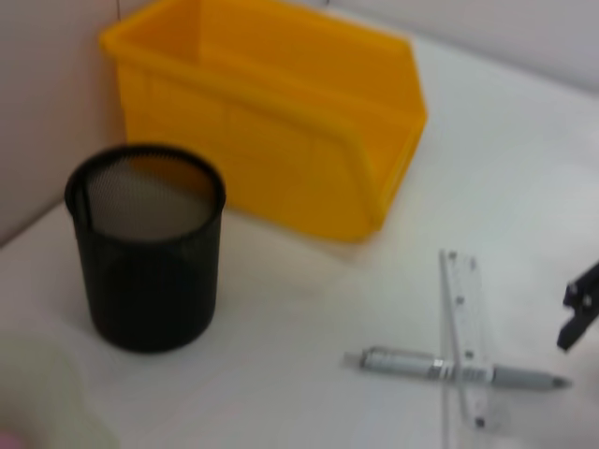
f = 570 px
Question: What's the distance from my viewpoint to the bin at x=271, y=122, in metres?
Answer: 0.377 metres.

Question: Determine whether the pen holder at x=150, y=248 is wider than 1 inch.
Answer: Yes.

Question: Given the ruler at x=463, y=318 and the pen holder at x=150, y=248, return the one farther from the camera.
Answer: The ruler.

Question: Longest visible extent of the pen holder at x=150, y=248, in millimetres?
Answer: 125 millimetres.

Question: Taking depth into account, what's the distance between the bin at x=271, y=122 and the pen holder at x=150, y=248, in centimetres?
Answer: 13.5 centimetres.

